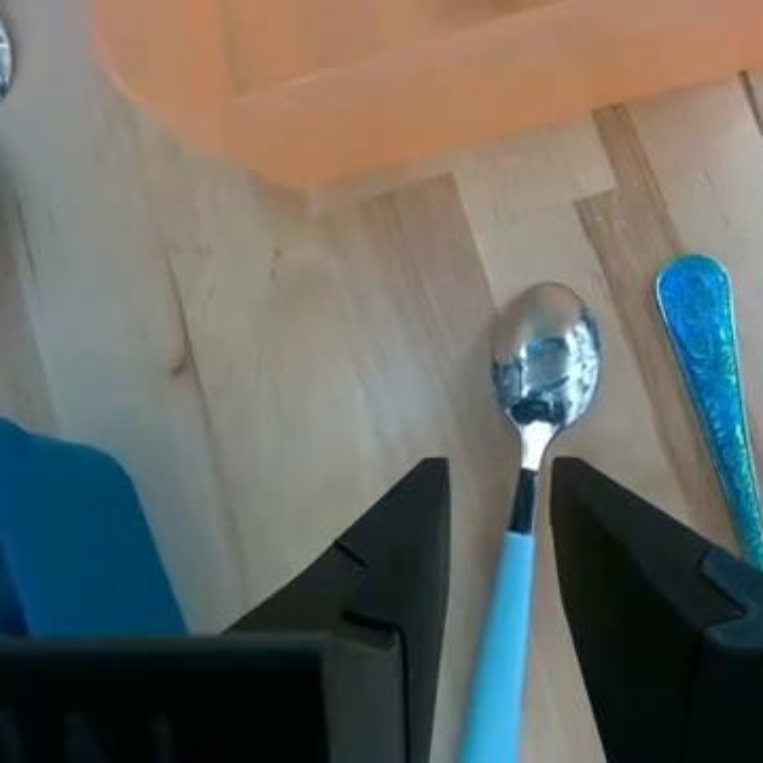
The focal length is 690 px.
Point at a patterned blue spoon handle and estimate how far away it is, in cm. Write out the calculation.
Position in the image: (696, 282)
Edges: (688, 258), (732, 519)
Apparent span = sqrt((732 - 688)**2 + (519 - 258)**2) = 265 px
Real span ~ 7.3 cm
Distance = focal length * real span / apparent span = 690 * 7.3 / 265 = 19.0 cm
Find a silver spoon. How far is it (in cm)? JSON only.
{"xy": [545, 335], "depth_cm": 19.2}
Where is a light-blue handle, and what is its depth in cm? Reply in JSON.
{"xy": [499, 679], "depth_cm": 18.3}
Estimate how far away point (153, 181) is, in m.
0.207
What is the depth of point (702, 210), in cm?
19.6
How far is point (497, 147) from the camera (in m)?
0.201
